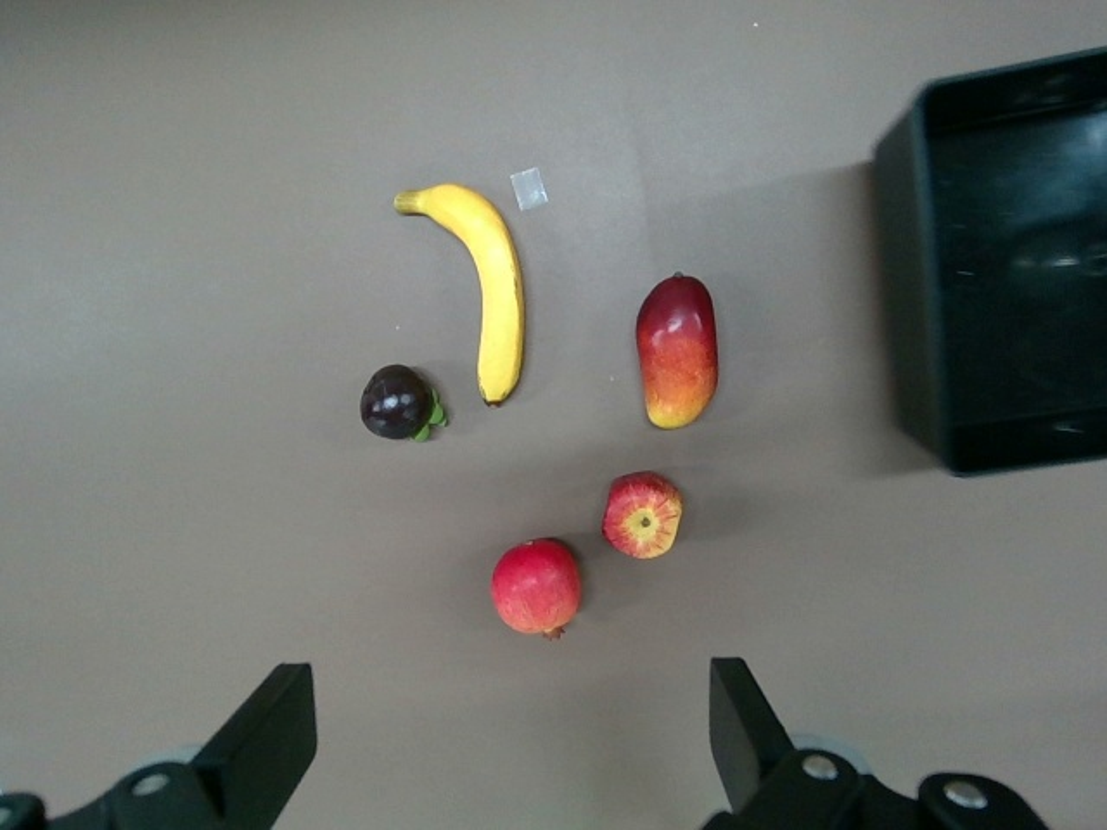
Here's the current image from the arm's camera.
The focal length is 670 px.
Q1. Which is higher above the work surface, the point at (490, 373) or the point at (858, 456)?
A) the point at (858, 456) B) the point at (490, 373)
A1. B

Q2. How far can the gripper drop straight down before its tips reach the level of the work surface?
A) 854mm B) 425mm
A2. B

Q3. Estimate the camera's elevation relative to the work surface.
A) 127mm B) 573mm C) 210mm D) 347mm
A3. B

